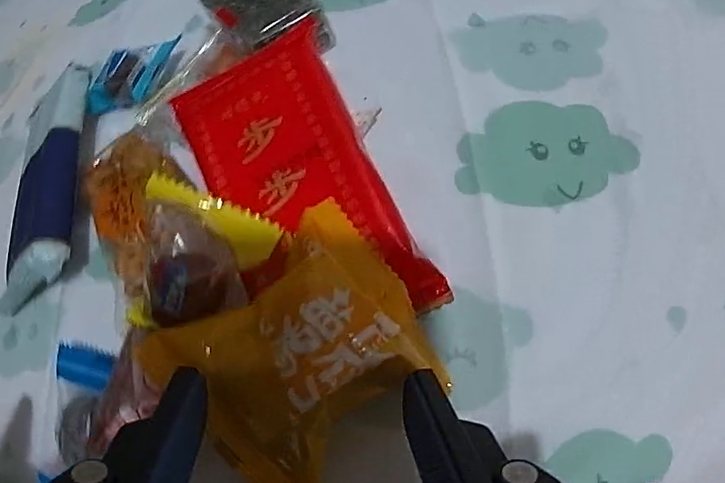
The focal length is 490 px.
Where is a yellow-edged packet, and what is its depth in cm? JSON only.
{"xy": [336, 335], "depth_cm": 11.7}
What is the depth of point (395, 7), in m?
0.20
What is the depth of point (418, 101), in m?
0.18
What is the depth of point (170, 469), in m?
0.08
